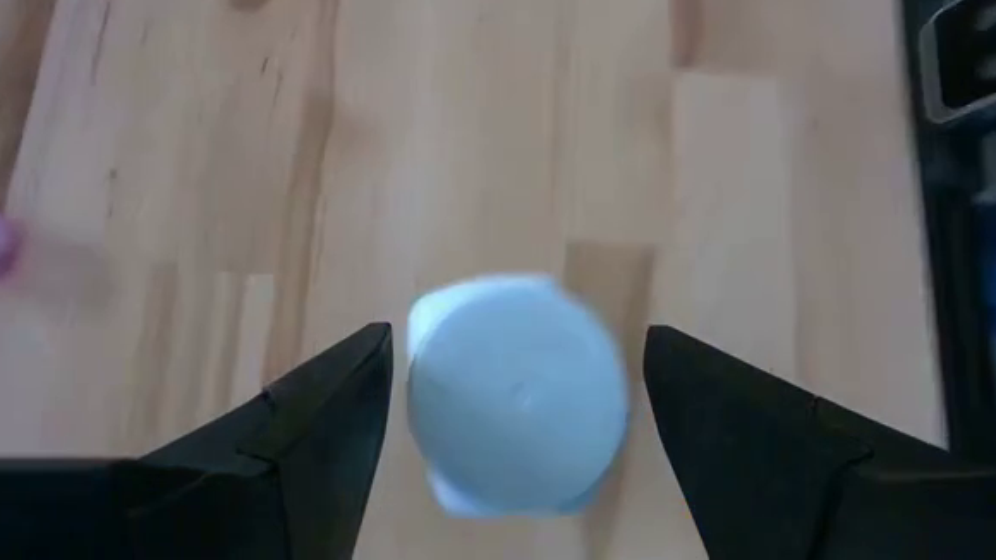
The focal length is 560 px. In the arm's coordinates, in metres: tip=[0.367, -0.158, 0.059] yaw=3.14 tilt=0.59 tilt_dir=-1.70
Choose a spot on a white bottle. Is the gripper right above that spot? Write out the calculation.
White bottle: pixel (516, 392)
Where the gripper would land: (530, 352)
Error right in the picture ~ -0.005 m
Error up in the picture ~ -0.008 m
Picture right, in the arm's axes = (cos(yaw), sin(yaw)) = (cos(3.14), sin(3.14)) = (-1.000, 0.002)
Picture up, in the arm's axes = (-sin(yaw), cos(yaw)) = (-0.002, -1.000)
Move = error right * picture right + error up * picture up = -0.005 * (-1.000, 0.002) + (-0.008) * (-0.002, -1.000) = (0.005, 0.008) m
Goal = tip + move = (0.367, -0.158) + (0.005, 0.008) = (0.372, -0.150) m
Length of the move = sqrt(0.005**2 + 0.008**2) = 0.009 m
Lined up (within 0.02 m)? 0.009 < 0.02, so yes
